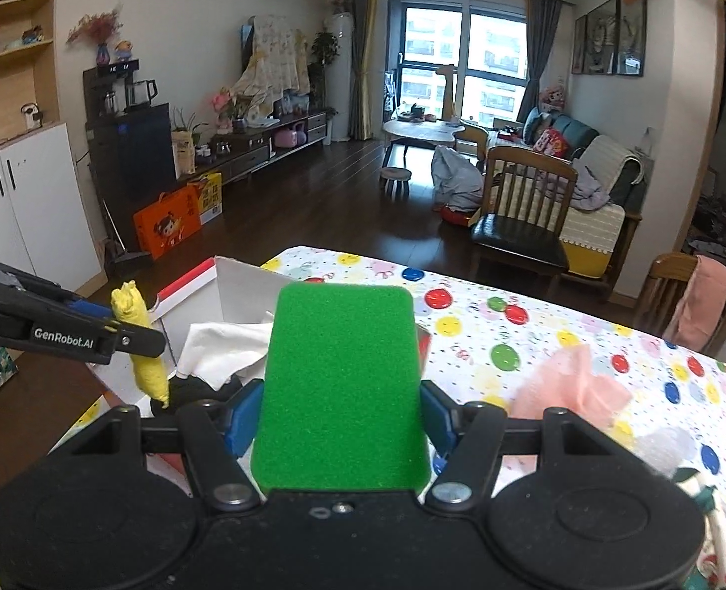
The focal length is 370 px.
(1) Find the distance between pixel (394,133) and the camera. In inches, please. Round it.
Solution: around 118 in
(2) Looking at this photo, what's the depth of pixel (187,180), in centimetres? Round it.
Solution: around 222 cm
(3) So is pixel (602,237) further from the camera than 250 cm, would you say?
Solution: no
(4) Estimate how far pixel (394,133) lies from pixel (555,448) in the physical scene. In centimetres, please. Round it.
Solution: around 326 cm
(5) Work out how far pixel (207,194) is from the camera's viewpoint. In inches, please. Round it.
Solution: around 92 in
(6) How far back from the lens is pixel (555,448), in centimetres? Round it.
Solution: around 8 cm
